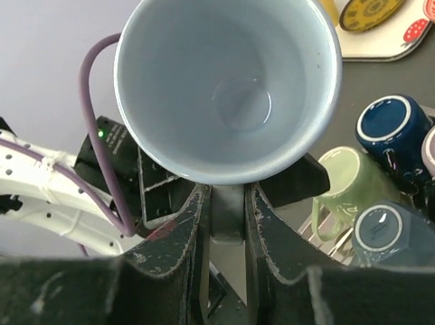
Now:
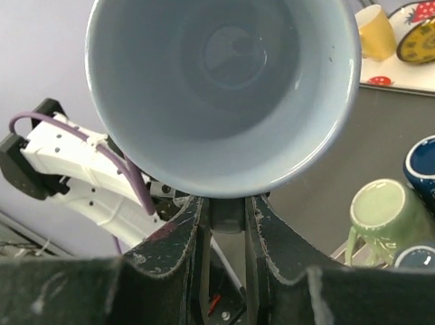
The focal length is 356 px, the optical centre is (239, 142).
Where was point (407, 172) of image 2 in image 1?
[359, 138]
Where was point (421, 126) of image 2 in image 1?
[368, 92]
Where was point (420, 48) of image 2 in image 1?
[361, 16]
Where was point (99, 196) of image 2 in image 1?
[56, 207]
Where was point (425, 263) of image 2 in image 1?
[380, 221]
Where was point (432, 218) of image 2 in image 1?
[388, 177]
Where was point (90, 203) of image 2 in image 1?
[48, 215]
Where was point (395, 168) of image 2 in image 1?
[348, 135]
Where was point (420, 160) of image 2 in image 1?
[370, 124]
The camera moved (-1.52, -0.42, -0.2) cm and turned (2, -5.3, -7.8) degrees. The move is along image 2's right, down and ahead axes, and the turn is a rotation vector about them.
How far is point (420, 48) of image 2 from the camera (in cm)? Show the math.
In image 1: (361, 16)
Lens distortion: small
Corrected for the turn = (361, 16) rotated by (-2, 5.3, 7.8) degrees = (413, 46)
Shift in x = 413 - 420 = -7 px, too small to triangulate
Estimated depth ≈ 72.0 cm
